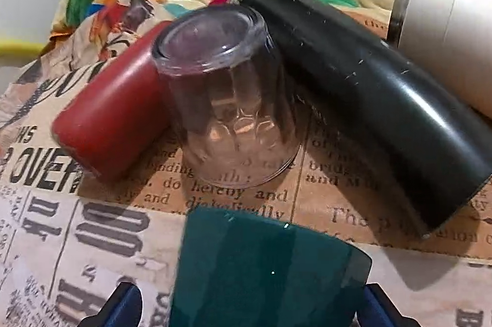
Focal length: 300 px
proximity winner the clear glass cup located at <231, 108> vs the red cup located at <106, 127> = clear glass cup
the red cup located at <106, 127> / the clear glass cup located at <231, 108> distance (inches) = 3
